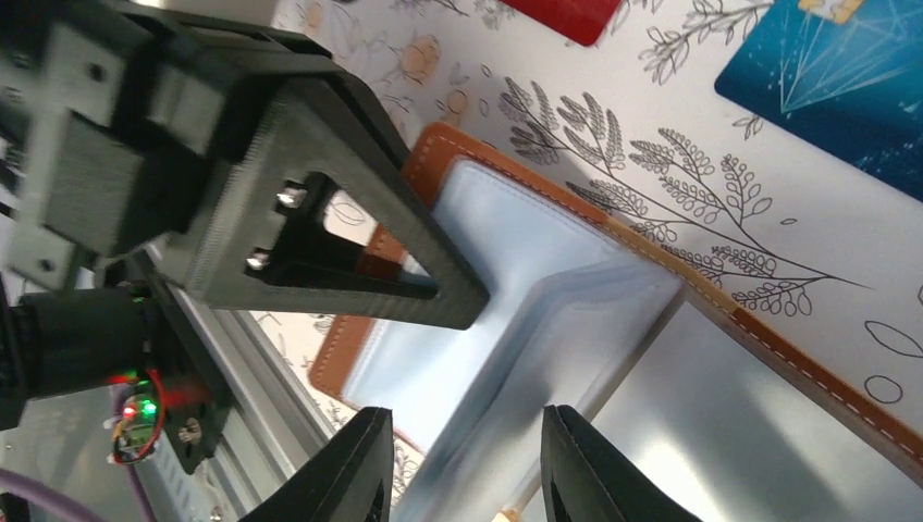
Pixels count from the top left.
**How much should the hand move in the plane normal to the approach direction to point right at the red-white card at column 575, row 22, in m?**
Shift 0.03 m right and 0.08 m up.

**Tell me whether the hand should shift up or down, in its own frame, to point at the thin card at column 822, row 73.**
Go up.

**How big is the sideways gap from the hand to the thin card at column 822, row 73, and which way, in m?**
It's 0.08 m right.

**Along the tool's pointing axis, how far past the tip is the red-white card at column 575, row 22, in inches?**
3 in from the fingertips.

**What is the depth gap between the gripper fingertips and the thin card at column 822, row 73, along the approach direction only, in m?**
Looks like 0.04 m.

